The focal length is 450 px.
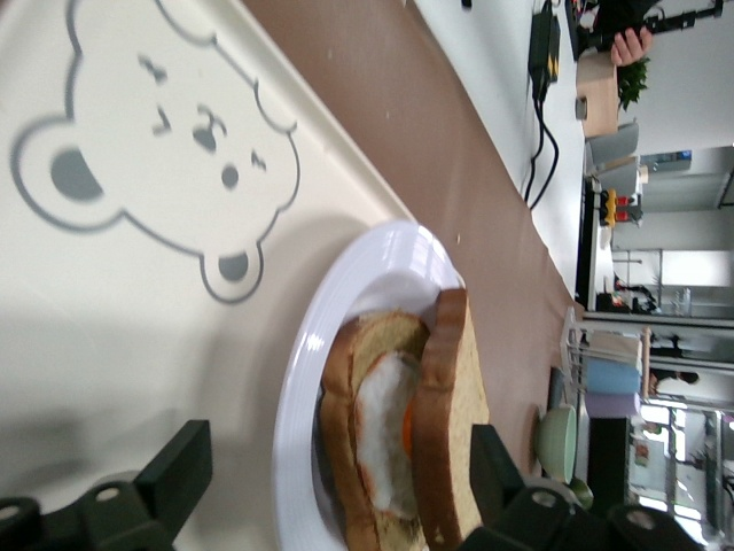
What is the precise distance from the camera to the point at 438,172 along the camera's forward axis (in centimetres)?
39.3

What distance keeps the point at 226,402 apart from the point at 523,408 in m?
0.620

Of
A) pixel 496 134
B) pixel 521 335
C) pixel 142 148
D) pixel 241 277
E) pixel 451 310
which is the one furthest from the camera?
pixel 521 335

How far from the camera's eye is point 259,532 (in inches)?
8.38

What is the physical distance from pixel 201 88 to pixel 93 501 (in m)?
0.150

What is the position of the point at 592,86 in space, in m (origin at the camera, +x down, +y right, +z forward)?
(-0.525, 0.601, 1.194)

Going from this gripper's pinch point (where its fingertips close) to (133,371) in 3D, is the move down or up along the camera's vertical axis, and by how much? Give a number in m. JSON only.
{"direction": "up", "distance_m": 0.030}

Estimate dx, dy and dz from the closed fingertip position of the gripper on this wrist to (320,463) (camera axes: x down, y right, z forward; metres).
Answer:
(0.037, -0.017, 0.076)

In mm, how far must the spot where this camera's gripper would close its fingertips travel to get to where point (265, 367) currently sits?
68

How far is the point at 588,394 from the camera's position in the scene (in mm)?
985

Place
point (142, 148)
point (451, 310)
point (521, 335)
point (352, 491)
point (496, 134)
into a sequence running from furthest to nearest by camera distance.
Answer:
point (521, 335) > point (496, 134) > point (451, 310) > point (352, 491) > point (142, 148)

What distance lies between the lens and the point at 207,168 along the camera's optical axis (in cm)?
18.3

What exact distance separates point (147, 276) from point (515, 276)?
1.831 ft

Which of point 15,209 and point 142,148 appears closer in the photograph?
point 15,209

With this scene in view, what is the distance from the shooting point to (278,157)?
8.58 inches

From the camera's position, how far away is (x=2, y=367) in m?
0.125

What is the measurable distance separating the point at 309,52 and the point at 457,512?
0.824ft

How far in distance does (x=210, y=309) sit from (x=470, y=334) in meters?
0.177

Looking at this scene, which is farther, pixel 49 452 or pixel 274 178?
pixel 274 178

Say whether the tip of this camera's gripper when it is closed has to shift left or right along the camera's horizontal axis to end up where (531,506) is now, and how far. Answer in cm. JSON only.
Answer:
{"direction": "right", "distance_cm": 4.8}

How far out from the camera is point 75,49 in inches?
5.49

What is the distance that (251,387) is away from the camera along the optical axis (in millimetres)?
207

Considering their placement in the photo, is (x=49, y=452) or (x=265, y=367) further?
(x=265, y=367)

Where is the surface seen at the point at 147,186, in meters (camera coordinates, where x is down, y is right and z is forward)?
(-0.034, -0.081, 0.161)

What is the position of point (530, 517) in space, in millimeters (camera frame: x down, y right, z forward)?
(53, 36, 99)

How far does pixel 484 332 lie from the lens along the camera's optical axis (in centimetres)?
51.8

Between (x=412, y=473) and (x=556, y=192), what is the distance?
2.800 ft
